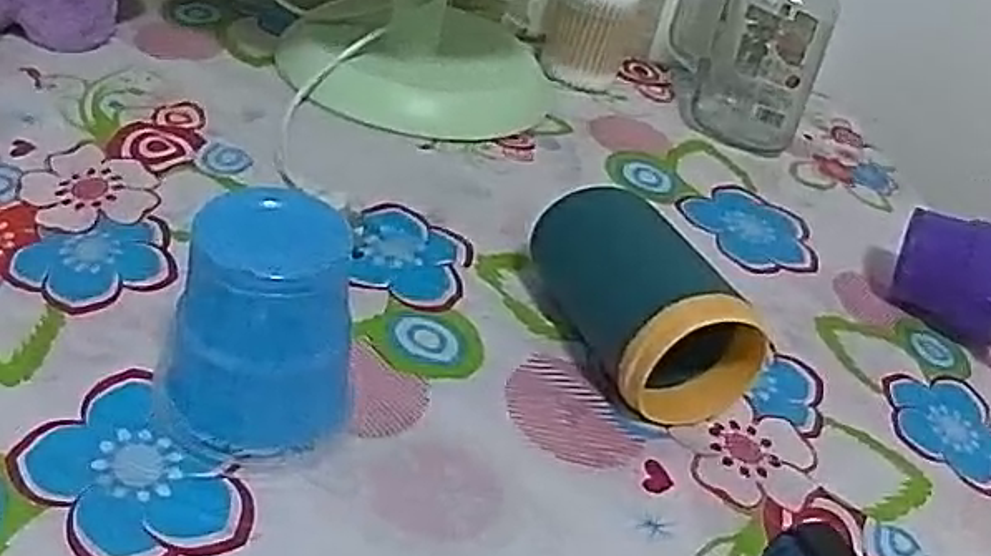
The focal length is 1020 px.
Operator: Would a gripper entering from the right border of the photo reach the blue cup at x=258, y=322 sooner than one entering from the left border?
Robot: no
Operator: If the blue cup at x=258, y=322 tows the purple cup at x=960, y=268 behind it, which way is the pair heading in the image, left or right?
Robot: left
